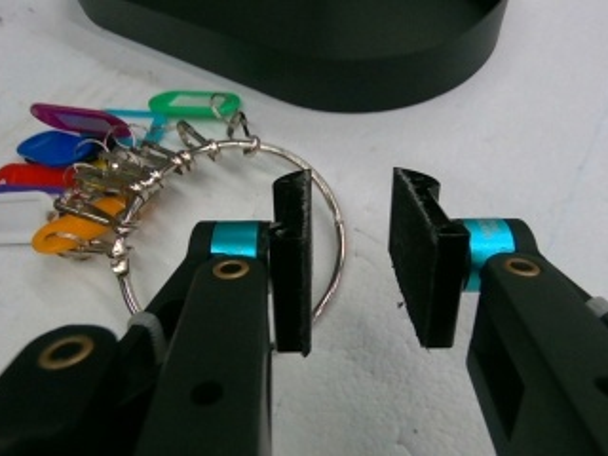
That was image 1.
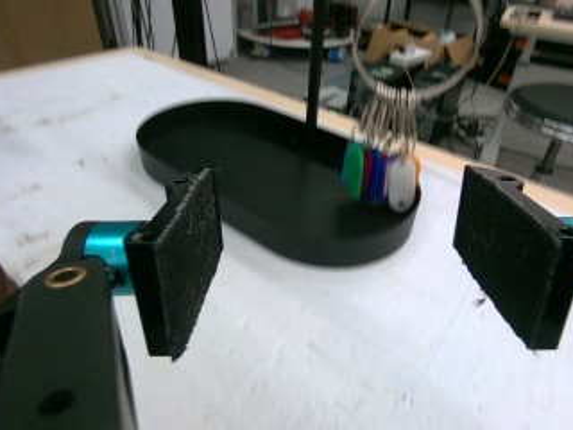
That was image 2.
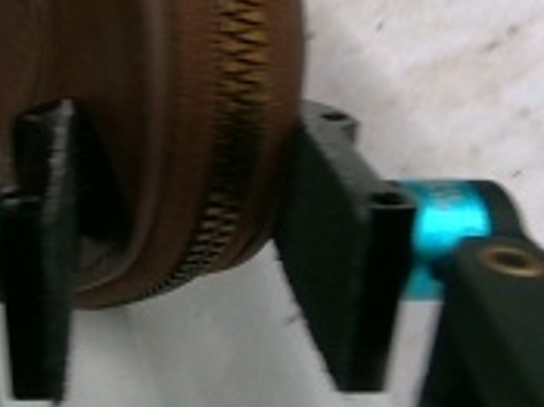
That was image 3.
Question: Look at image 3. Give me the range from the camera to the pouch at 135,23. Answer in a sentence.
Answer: The pouch at 135,23 has a depth from the camera of 4 inches.

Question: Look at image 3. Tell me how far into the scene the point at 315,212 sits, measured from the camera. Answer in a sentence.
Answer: The z-distance from the camera to the point at 315,212 is 4 inches.

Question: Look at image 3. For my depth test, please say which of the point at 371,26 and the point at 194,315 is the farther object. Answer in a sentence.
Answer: Of the pair the point at 371,26 and the point at 194,315, the one farther out is the point at 371,26.

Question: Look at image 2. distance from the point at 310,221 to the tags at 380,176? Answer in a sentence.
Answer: The real-world distance between the point at 310,221 and the tags at 380,176 is approximately 3 inches.

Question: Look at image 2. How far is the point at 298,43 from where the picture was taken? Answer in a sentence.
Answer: The point at 298,43 has a depth from the camera of 103 inches.

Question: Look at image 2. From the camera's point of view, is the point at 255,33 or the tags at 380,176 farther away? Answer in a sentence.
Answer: Of the tags at 380,176 and the point at 255,33, the more distant from the viewpoint is the point at 255,33.

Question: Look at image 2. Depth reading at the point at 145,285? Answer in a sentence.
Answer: The scene depth at the point at 145,285 is 3 inches.

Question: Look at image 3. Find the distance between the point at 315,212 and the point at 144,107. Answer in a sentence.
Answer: The distance of the point at 315,212 from the point at 144,107 is about 1 inch.

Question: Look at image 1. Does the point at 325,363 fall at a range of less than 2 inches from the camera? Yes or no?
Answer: no

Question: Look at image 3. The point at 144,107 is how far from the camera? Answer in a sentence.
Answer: Relative to the camera, the point at 144,107 sits at a depth of 4 inches.

